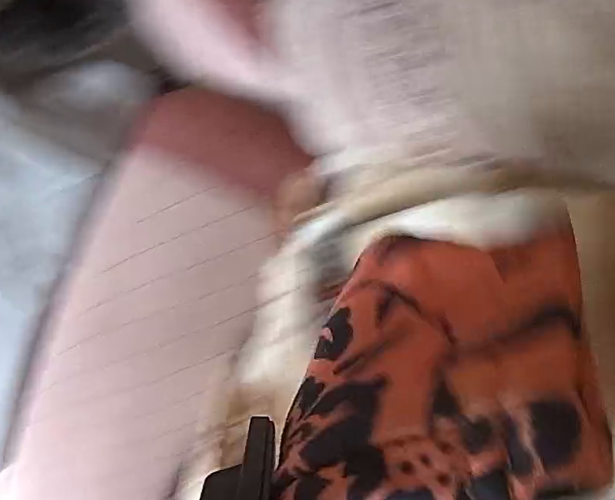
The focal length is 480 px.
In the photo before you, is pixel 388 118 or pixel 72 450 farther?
pixel 72 450

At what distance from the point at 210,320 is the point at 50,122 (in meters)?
0.343

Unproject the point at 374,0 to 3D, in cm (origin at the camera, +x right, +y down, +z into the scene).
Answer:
(4.8, -17.3, 29.3)

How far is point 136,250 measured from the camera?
0.503m

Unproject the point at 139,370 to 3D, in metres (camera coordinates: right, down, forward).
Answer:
(-0.189, 0.133, 0.497)

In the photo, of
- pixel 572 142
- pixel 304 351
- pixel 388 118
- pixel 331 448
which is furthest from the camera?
pixel 304 351

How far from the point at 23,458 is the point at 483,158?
26.05 inches

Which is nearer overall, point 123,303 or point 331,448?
point 331,448

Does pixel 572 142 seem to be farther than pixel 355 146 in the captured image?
No

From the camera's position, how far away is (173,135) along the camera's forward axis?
52.1 centimetres

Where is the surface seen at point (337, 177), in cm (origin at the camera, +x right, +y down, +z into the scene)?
(3.0, -7.0, 45.5)

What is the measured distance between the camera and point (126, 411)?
49.6cm

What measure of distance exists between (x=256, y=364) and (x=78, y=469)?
0.953 feet

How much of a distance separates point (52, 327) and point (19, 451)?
0.204m

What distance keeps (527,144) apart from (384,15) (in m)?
0.134

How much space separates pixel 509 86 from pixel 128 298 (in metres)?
0.435

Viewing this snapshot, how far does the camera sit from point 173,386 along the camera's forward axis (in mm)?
499

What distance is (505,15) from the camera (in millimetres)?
205

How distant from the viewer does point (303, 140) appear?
52.1cm

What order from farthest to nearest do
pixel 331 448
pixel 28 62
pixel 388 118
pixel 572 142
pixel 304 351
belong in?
1. pixel 28 62
2. pixel 304 351
3. pixel 388 118
4. pixel 572 142
5. pixel 331 448

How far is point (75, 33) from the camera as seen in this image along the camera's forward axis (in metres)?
0.542

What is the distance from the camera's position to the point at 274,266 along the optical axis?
1.664ft

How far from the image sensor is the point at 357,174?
1.385 feet
